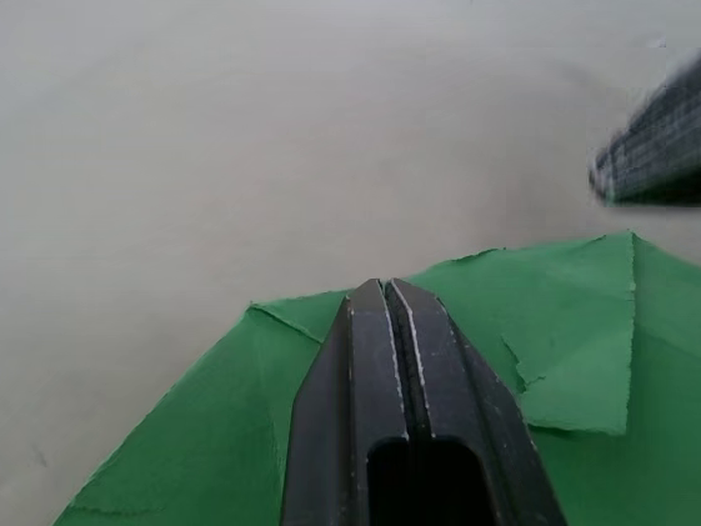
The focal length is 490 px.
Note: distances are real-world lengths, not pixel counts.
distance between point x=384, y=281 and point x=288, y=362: 1.2 in
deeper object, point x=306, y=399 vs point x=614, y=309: point x=614, y=309
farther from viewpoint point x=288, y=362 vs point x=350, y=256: point x=350, y=256
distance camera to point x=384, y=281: 4.4 in
